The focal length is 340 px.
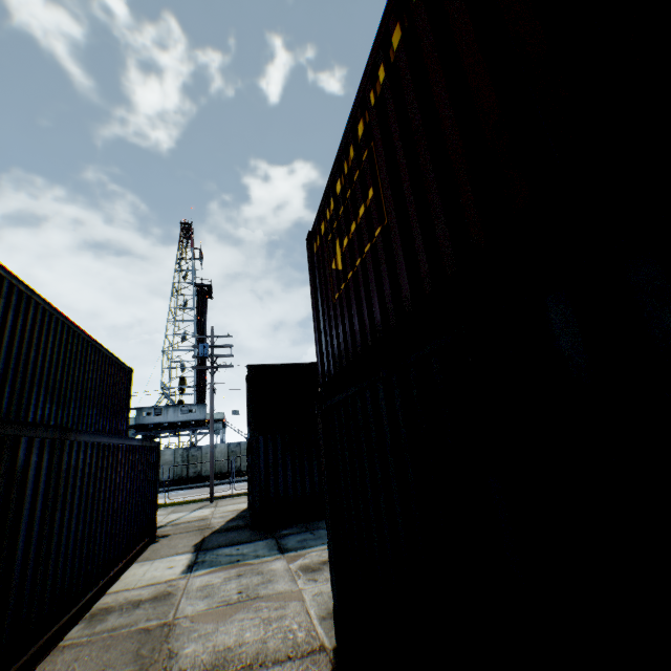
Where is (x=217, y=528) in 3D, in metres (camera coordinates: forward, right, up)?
(11.30, -3.97, -6.52)

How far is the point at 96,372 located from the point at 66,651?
24.0ft

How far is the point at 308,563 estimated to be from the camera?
7.04 m

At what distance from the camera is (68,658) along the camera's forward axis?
4445 mm

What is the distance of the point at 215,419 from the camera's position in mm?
38812

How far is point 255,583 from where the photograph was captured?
20.7ft

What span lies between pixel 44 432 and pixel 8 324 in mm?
2977

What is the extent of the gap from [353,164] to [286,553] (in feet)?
27.2

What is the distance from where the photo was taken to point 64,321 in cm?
820

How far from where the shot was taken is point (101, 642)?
478cm

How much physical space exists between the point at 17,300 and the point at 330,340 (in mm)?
6316

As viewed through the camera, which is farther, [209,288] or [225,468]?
[209,288]

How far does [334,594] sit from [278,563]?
3.69 metres

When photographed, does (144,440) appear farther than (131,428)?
No

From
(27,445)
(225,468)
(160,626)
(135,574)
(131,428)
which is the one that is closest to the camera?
(27,445)

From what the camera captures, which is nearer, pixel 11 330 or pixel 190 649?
pixel 190 649

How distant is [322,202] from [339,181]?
833 millimetres

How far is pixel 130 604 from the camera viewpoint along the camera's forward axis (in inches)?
235

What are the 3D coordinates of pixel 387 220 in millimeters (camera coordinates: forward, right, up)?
(3121, 483, 1068)

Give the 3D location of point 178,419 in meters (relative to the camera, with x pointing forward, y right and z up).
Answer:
(36.66, -17.13, -9.22)

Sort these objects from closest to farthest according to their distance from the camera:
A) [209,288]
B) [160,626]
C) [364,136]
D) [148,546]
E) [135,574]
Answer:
[364,136], [160,626], [135,574], [148,546], [209,288]

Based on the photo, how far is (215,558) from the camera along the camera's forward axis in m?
8.10

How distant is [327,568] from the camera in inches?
261
